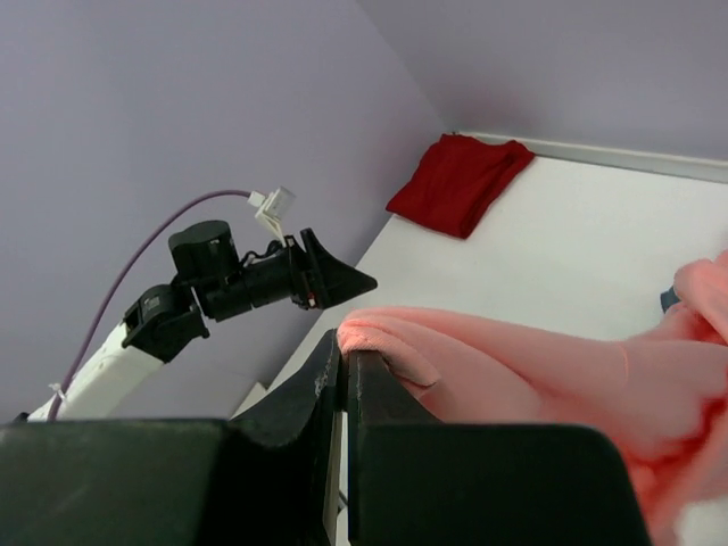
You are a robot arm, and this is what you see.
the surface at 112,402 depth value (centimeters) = 52.4
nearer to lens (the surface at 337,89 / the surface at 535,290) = surface at 535,290
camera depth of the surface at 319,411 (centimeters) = 8.0
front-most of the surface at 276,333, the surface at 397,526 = surface at 397,526
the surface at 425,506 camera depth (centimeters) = 3.0
